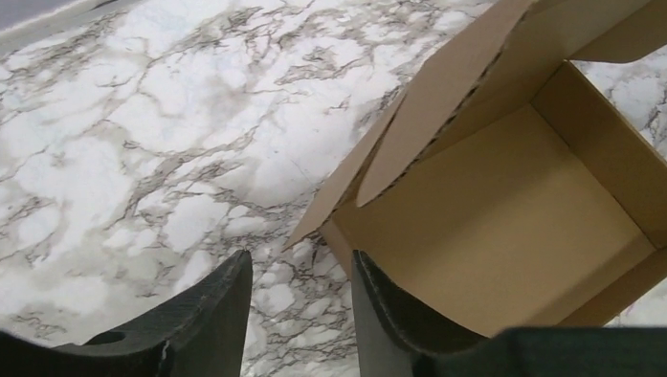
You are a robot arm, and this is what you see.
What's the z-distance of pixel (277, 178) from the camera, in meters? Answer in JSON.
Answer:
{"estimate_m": 0.368}
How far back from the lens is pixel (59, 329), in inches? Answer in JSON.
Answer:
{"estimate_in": 11.8}
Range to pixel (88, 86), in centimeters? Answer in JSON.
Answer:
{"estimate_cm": 38.8}
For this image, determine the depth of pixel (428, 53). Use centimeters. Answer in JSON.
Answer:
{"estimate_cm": 44.3}
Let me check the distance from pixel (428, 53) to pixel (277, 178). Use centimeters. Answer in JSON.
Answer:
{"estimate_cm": 21.3}
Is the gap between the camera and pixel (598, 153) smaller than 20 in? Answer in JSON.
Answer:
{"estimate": true}
